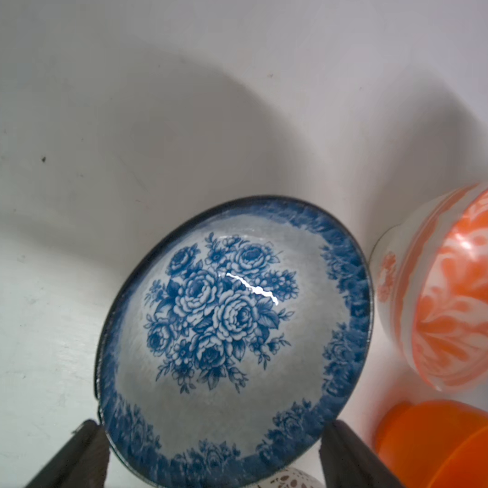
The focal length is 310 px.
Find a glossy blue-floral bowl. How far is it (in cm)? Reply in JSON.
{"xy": [236, 334], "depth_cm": 17.0}
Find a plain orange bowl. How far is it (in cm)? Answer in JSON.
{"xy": [447, 446], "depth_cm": 20.3}
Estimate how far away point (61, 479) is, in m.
0.070
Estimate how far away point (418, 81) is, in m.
0.185
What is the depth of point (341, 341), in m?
0.149
